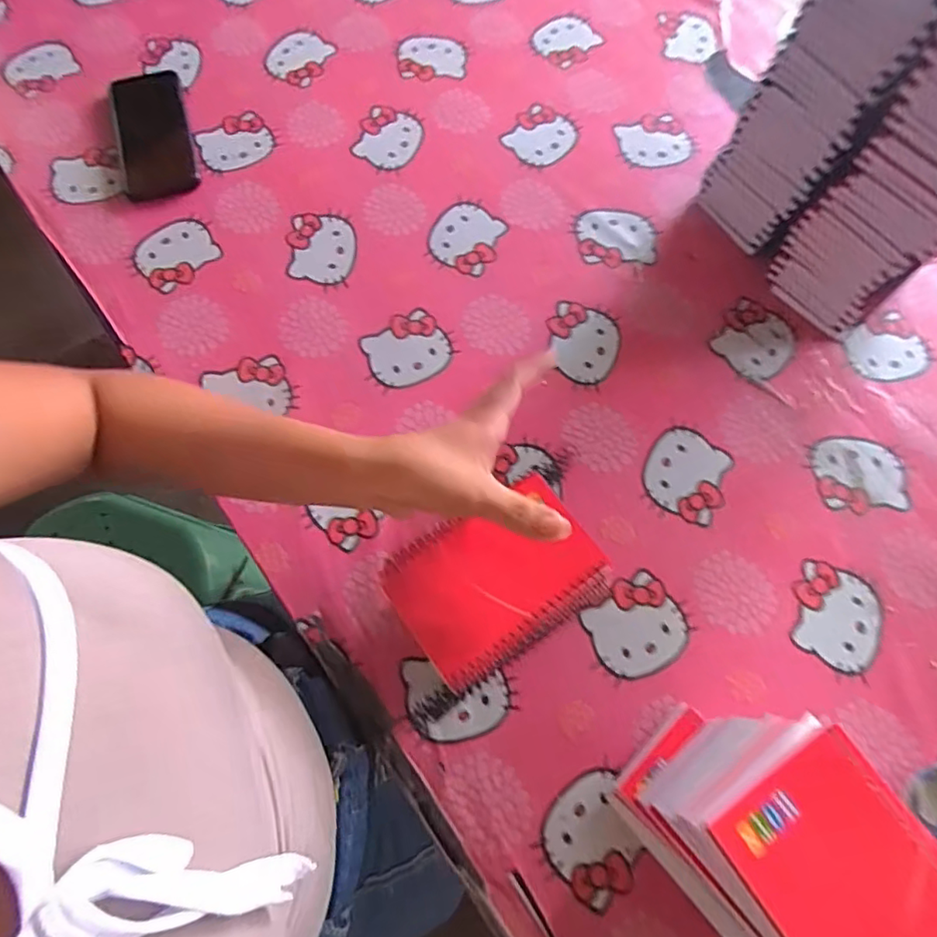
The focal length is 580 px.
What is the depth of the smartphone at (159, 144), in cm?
62.8
